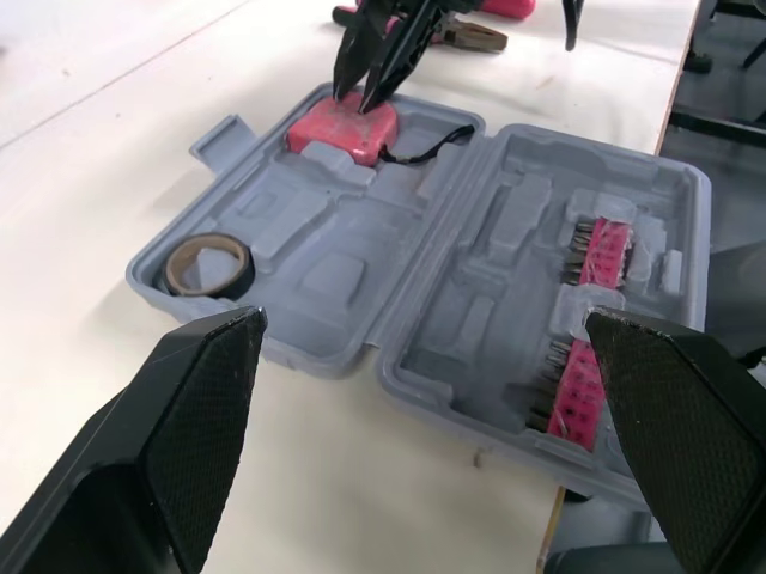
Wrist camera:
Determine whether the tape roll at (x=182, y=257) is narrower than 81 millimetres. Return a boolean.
true
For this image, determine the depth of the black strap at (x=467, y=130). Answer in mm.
~293 millimetres
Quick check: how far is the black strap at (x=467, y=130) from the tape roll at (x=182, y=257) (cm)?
~18.3 centimetres
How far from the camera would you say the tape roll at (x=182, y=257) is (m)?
~0.237 metres
